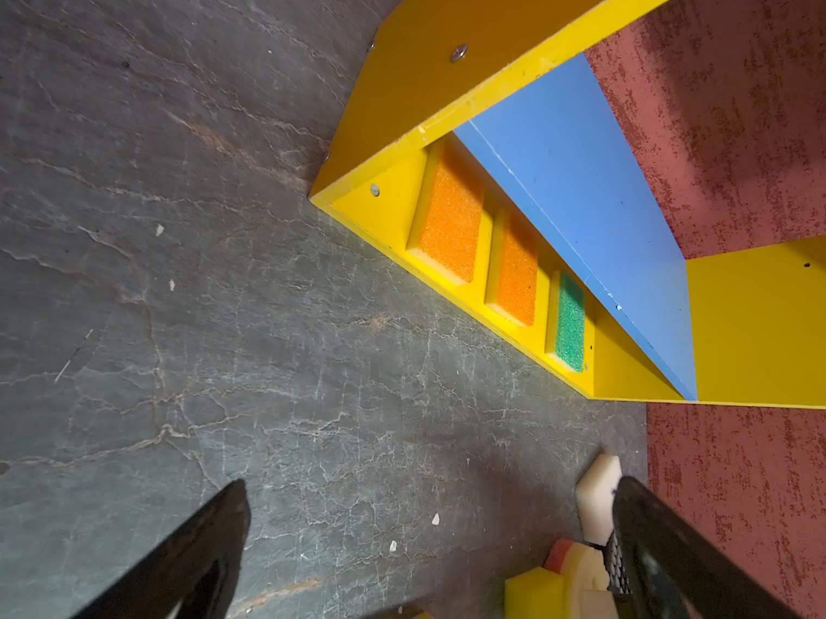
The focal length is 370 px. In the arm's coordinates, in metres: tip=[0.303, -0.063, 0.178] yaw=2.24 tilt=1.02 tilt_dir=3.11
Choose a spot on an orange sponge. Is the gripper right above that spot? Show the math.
Orange sponge: pixel (444, 232)
Spot straight below the gripper: (211, 441)
Error right in the image ≈ 0.158 m
Error up in the image ≈ 0.153 m
Image right, in the arm's axes = (cos(yaw), sin(yaw)) = (cos(2.24), sin(2.24)) = (-0.620, 0.784)
Image up, in the arm's axes = (-sin(yaw), cos(yaw)) = (-0.784, -0.620)
Move = error right × image right + error up × image up = 0.158 × (-0.620, 0.784) + 0.153 × (-0.784, -0.620) = (-0.218, 0.029) m
New position = tip + move = (0.303, -0.063) + (-0.218, 0.029) = (0.085, -0.034) m
Distance to move = √((-0.218)² + 0.029²) = 0.220 m
Lined up (within 0.02 m)? 0.220 ≥ 0.02, so no
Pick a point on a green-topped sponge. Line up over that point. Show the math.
Green-topped sponge: pixel (563, 343)
Spot straight below the gripper: (211, 441)
Error right in the image ≈ 0.388 m
Error up in the image ≈ 0.078 m
Image right, in the arm's axes = (cos(yaw), sin(yaw)) = (cos(2.24), sin(2.24)) = (-0.620, 0.784)
Image up, in the arm's axes = (-sin(yaw), cos(yaw)) = (-0.784, -0.620)
Move = error right × image right + error up × image up = 0.388 × (-0.620, 0.784) + 0.078 × (-0.784, -0.620) = (-0.302, 0.256) m
New position = tip + move = (0.303, -0.063) + (-0.302, 0.256) = (0.001, 0.193) m
Distance to move = √((-0.302)² + 0.256²) = 0.396 m
Lined up already (within 0.02 m)? 0.396 ≥ 0.02, so no
